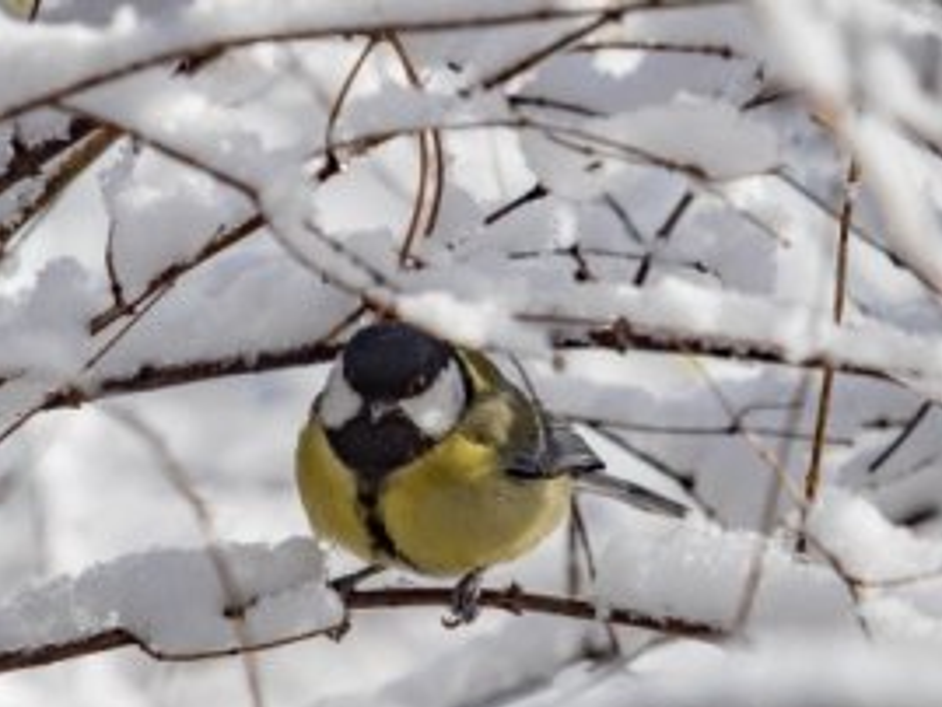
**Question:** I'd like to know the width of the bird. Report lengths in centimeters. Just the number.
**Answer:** 6.1

